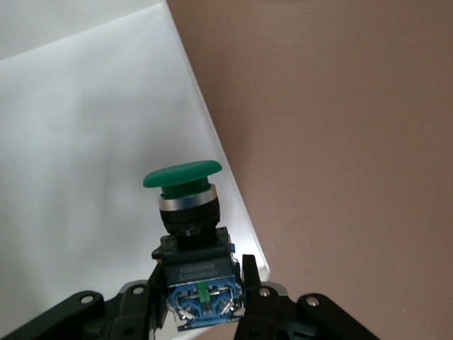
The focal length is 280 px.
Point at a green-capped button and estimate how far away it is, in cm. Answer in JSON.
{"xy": [182, 180], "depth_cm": 13.2}
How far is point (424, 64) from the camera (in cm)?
31.5
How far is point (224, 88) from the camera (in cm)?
31.3
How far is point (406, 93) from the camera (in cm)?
31.4
